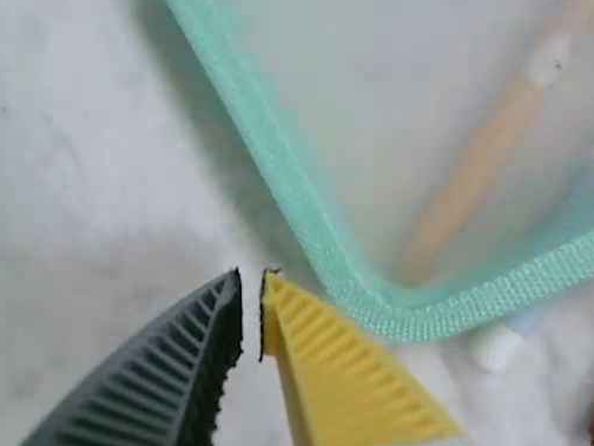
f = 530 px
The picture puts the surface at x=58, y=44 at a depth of 16.5 cm.
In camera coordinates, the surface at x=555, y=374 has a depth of 16.0 cm.
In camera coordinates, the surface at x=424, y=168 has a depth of 16.0 cm.
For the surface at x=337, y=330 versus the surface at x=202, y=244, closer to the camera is the surface at x=337, y=330.
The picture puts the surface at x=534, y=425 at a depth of 16.1 cm.
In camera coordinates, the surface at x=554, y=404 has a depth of 16.1 cm.
